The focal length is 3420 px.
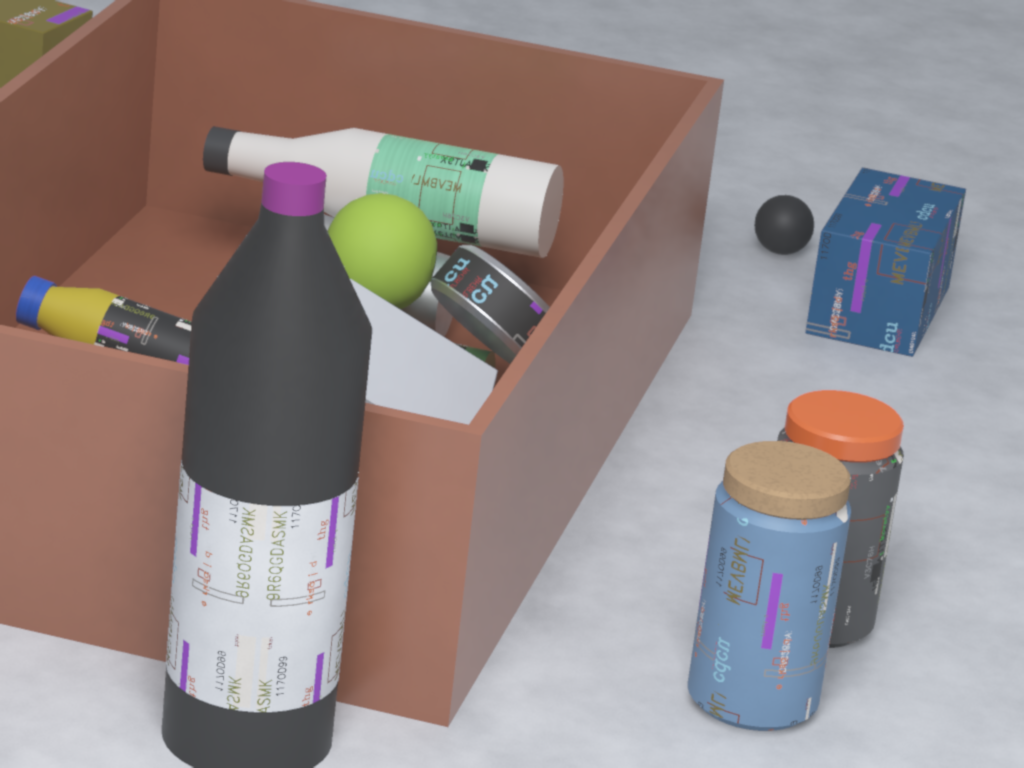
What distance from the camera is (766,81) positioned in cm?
277.6

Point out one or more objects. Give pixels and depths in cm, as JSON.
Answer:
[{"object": "box", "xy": [885, 261], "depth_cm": 227.5}, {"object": "bottle", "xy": [417, 175], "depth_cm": 217.6}]

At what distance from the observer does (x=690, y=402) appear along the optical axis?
2191 mm

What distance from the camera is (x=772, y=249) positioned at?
2.42 m

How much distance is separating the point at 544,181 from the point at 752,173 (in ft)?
1.47

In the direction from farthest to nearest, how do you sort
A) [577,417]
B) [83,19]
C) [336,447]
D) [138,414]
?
[83,19], [577,417], [138,414], [336,447]

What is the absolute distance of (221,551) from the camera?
5.475ft

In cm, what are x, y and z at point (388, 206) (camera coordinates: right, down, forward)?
(-7.4, -10.7, 205.3)

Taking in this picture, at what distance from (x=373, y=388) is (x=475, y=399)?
7.5 cm

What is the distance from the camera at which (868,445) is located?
185.5cm

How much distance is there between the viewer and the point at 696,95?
2.25 meters

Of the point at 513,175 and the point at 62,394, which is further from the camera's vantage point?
the point at 513,175

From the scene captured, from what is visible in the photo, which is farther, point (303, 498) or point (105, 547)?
point (105, 547)

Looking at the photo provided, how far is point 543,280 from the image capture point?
2329 millimetres

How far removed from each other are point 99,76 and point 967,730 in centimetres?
75.5

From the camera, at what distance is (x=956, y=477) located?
213.1cm

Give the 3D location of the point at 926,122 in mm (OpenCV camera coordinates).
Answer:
(331, -209, 2727)

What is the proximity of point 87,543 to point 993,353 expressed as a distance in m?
0.76
